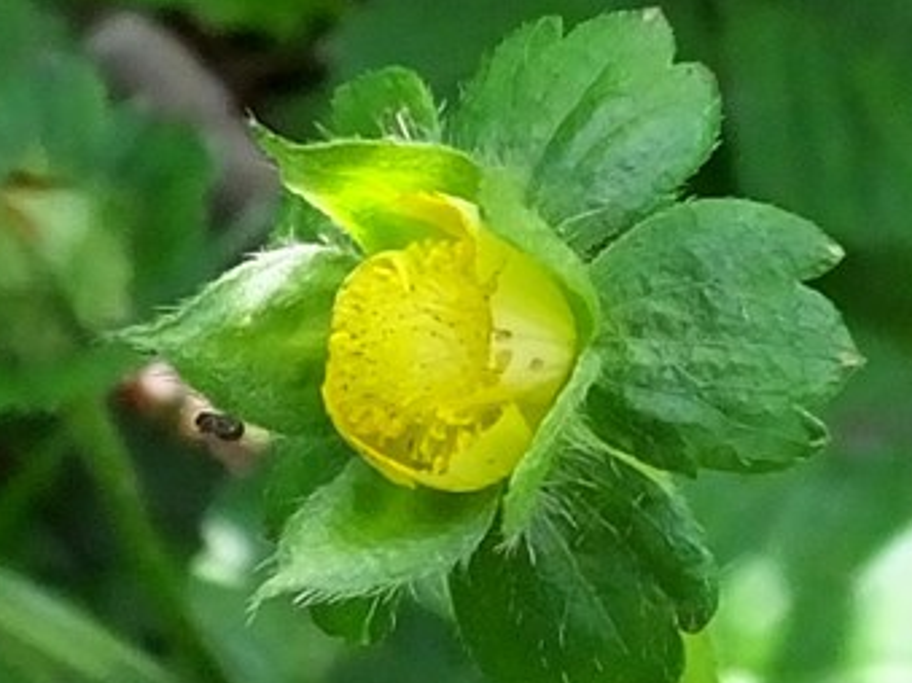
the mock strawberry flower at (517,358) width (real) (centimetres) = 2.5
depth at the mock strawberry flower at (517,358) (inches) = 5.4
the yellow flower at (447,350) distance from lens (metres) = 0.135
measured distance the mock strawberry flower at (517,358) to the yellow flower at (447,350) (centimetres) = 0.3
